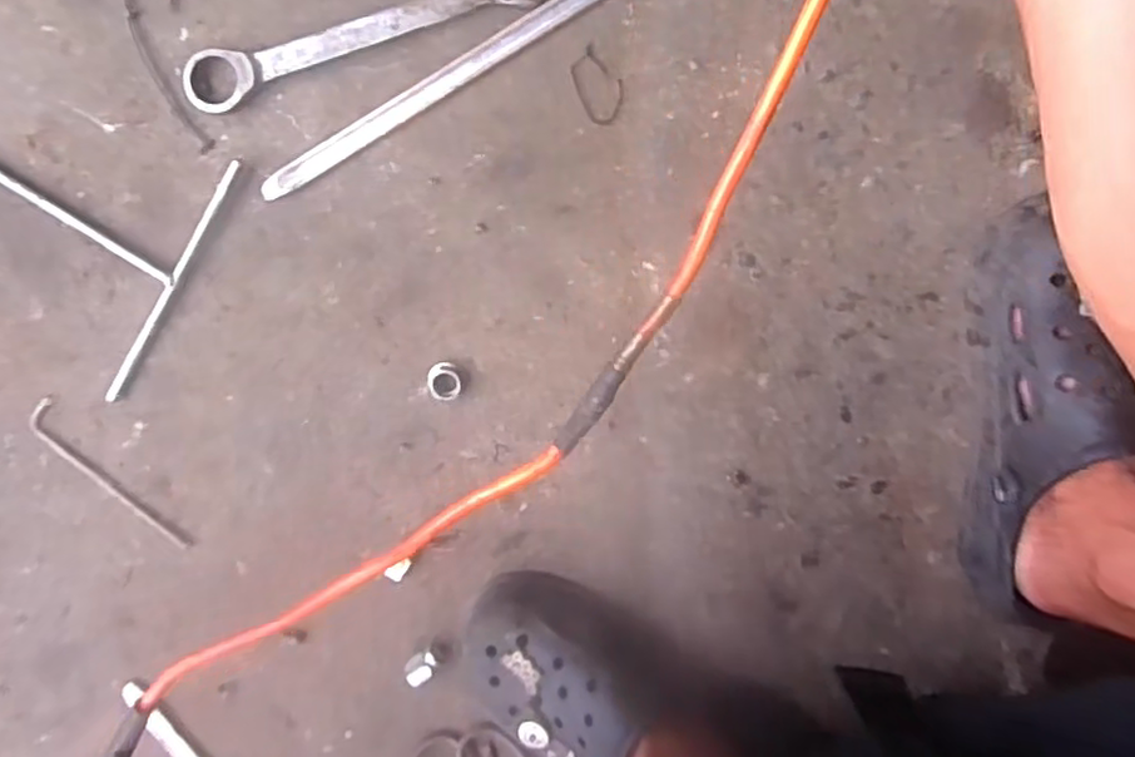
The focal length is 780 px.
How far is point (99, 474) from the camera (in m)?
0.584
